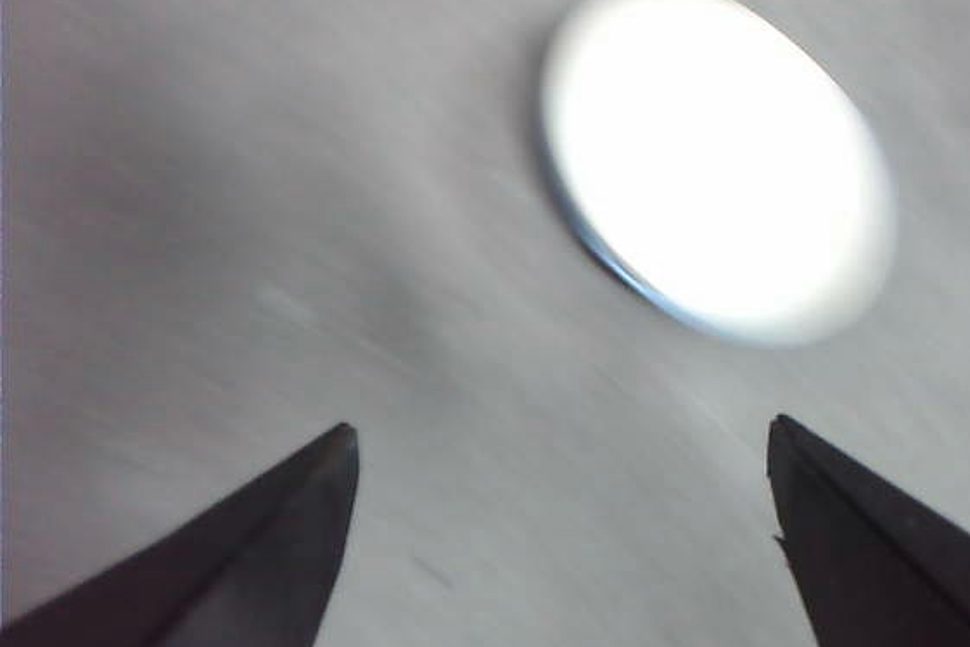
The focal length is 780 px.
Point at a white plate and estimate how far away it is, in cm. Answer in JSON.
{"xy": [720, 158], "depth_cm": 46.0}
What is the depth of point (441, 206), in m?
0.393
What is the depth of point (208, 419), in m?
0.325
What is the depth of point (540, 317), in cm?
39.0
